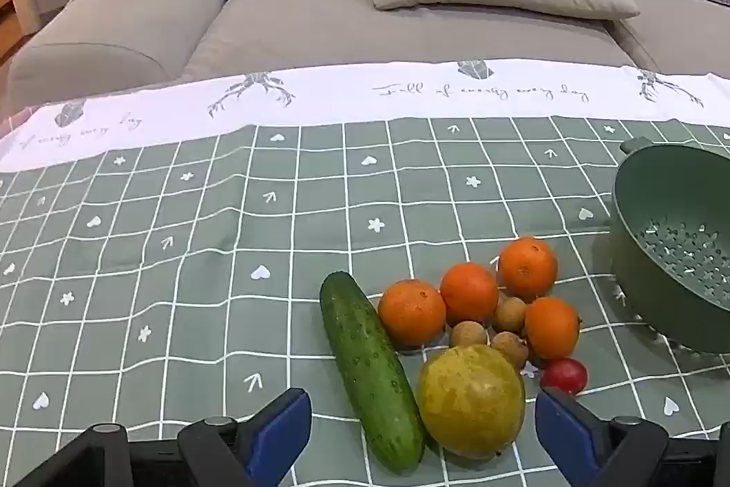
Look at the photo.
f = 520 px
If a scanner swept across the photo starting from its left edge, which would it reach first, the red cherry tomato at <567, 372> or the cucumber at <368, 363>? the cucumber
Which way, leftward or rightward in the camera's view, must the cucumber at <368, 363> be slid to knock into the red cherry tomato at <567, 372>? rightward
If a robot asked for the item further left, in the camera's view, chose wrongly, which did it take, the large yellow-green fruit at <467, 391> or the green colander at <708, 251>? the green colander
In the horizontal range covered by the large yellow-green fruit at <467, 391> and the green colander at <708, 251>, is the large yellow-green fruit at <467, 391> at the left or right end? left
With +z pointing forward from the camera, does the large yellow-green fruit at <467, 391> have the lesser z coordinate compared with the green colander at <708, 251>? yes
